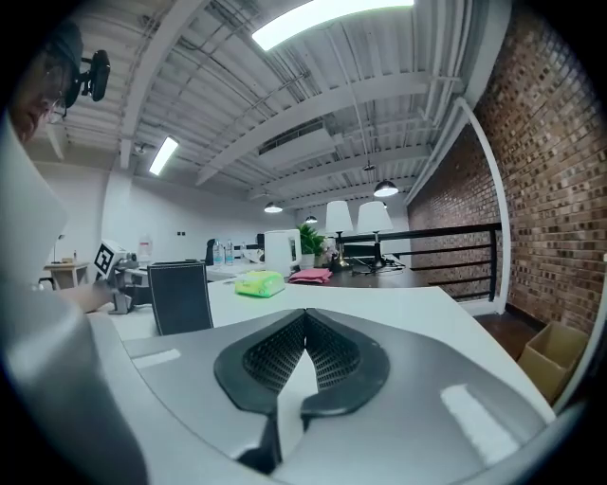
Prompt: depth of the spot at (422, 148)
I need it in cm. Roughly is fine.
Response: 254

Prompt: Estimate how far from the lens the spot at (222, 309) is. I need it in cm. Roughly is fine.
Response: 30

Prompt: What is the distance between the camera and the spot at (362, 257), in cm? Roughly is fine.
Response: 114

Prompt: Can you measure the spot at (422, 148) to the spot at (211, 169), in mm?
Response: 5093

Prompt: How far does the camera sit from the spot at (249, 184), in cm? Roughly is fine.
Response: 446

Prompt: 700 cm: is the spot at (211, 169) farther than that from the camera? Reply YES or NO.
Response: NO.

